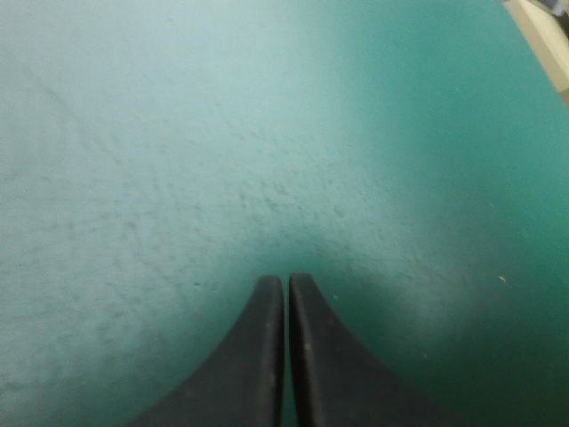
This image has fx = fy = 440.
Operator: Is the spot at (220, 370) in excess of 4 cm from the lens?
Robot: yep
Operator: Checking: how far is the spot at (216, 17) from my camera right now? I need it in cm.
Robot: Maybe 35.9 cm.
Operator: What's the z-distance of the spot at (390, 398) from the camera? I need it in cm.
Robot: It's about 6.4 cm away.
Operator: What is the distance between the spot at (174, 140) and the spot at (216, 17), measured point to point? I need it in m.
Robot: Straight line: 0.136 m.
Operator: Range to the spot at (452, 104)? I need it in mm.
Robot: The depth is 500 mm.
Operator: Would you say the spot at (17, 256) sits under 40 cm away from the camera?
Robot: yep
